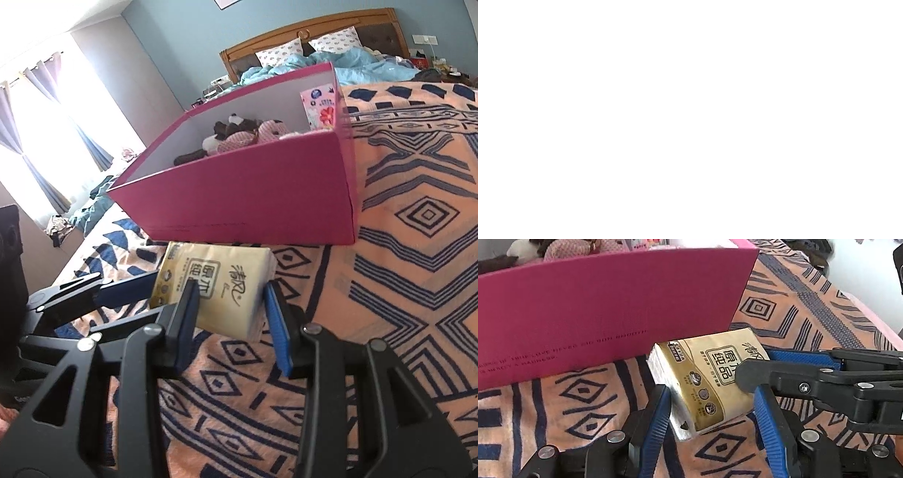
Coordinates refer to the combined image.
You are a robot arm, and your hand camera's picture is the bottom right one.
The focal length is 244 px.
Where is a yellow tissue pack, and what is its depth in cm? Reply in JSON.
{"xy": [708, 378], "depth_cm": 12.7}
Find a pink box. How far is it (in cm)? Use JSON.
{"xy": [586, 310], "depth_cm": 15.6}
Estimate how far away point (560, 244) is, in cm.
21.2
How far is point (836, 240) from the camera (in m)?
1.514
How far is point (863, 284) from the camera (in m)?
1.395
